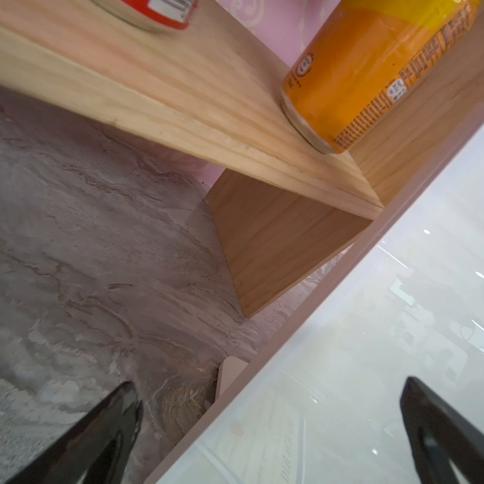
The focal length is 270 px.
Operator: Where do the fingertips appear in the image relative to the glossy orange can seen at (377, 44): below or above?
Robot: Below.
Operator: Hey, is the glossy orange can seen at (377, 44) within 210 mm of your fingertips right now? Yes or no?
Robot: Yes.
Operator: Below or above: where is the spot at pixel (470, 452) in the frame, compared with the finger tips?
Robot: Below.
